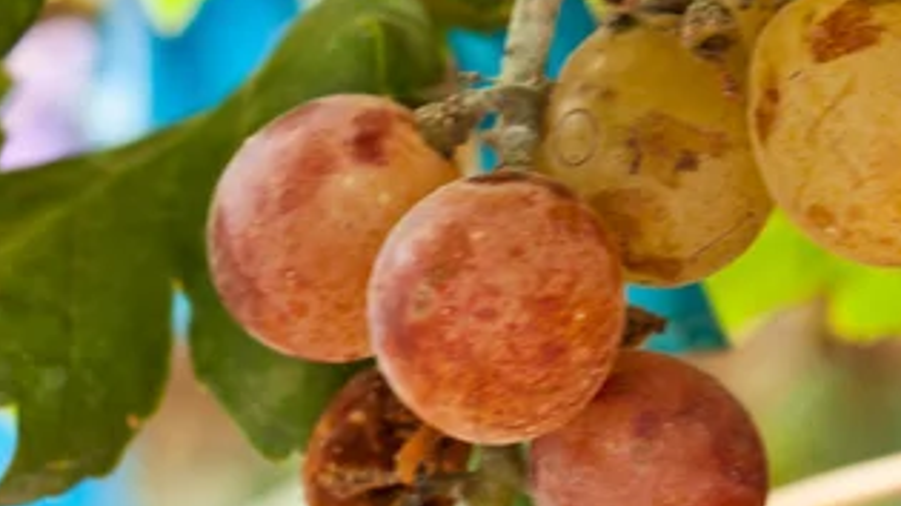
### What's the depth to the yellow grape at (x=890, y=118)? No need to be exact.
0.20 m

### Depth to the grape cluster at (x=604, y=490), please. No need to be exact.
0.20 m

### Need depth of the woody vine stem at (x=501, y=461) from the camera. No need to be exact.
0.21 m

